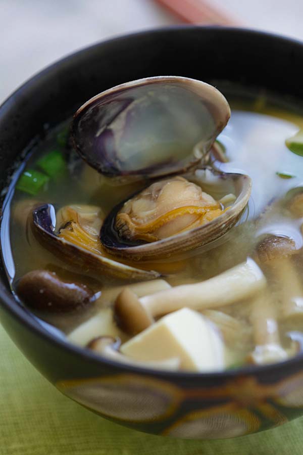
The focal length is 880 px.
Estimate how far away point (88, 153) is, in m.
0.231
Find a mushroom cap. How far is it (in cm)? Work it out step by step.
Pixel: (53, 292)
Edge pixels: (17, 285), (93, 299)
Span in pixels = √((93 − 17)² + (299 − 285)²) = 77 px
Physical span ≈ 1.8 cm
Depth = focal length × physical span / span in pixels = 880 × 1.8 / 77 = 20.6 cm
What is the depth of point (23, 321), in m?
0.180
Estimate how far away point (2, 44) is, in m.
0.315
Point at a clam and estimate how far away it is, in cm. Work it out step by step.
Pixel: (163, 155)
Edge pixels: (139, 81), (181, 252)
Span in pixels = √((181 − 139)² + (252 − 81)²) = 176 px
Physical span ≈ 4.5 cm
Depth = focal length × physical span / span in pixels = 880 × 4.5 / 176 = 22.5 cm
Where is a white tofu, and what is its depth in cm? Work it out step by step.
Pixel: (180, 342)
Edge pixels: (124, 343), (223, 344)
Span in pixels = √((223 − 124)² + (344 − 343)²) = 99 px
Physical span ≈ 2.1 cm
Depth = focal length × physical span / span in pixels = 880 × 2.1 / 99 = 18.7 cm
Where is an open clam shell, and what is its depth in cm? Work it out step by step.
Pixel: (149, 126)
Edge pixels: (73, 141), (230, 110)
Span in pixels = √((230 − 73)² + (141 − 110)²) = 160 px
Physical span ≈ 4.2 cm
Depth = focal length × physical span / span in pixels = 880 × 4.2 / 160 = 23.1 cm
